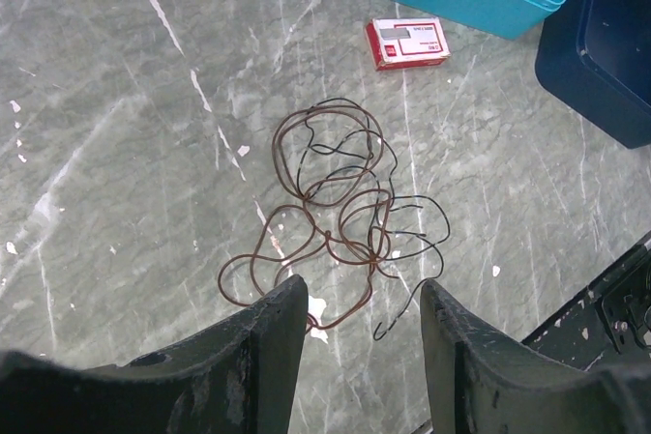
How far past the fingertips, in the pointing direction, is the red-and-white box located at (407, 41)? No need to be exact. -> about 268 millimetres
How far past the fingertips, in the pointing direction, is the teal bin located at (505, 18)? No need to be exact. -> about 328 millimetres
Exercise: find the lateral displacement from the fingertips to the red-and-white box. No need to be exact. -> right by 27 millimetres
